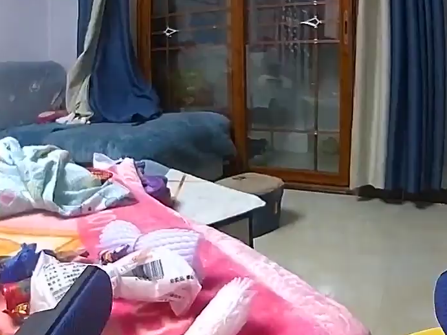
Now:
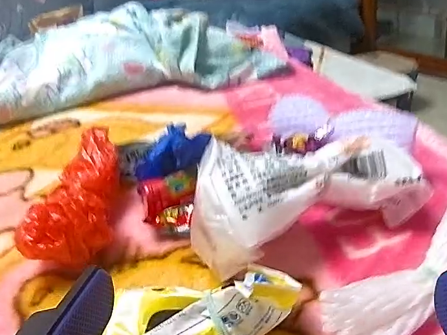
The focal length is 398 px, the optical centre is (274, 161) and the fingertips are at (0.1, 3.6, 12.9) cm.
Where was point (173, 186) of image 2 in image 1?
[23, 288]
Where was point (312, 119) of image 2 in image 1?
[127, 239]
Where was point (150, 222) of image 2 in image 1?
[7, 312]
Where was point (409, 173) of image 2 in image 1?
[180, 274]
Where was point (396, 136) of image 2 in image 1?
[182, 248]
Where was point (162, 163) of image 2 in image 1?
[16, 271]
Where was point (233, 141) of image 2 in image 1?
[70, 256]
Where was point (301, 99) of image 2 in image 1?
[122, 223]
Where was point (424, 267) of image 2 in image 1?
out of view
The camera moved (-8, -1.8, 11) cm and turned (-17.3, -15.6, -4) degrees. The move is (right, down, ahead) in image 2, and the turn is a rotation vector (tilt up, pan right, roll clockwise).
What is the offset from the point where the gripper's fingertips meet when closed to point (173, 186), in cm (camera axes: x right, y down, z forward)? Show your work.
Same point in image 1: (23, 288)
Lens distortion: too large to triangulate
Depth ≈ 28.8 cm
Right of the camera ≈ -7.5 cm
Down from the camera ≈ 1.8 cm
Offset = (right, down, depth) − fingertips = (-7.5, 1.8, 28.8) − (0.1, 3.6, 12.9) = (-7.6, -1.8, 15.9) cm
Between the fingers? no
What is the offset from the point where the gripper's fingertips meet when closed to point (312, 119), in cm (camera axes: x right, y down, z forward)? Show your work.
Same point in image 1: (127, 239)
Lens distortion: too large to triangulate
Depth ≈ 34.4 cm
Right of the camera = (x − centre x) × depth ÷ focal length = (312 − 274) × 34.4 ÷ 398 = 3.3 cm
Down from the camera = (y − centre y) × depth ÷ focal length = (119 − 161) × 34.4 ÷ 398 = -3.6 cm
Offset = (right, down, depth) − fingertips = (3.3, -3.6, 34.4) − (0.1, 3.6, 12.9) = (3.2, -7.2, 21.5) cm
Between the fingers? no
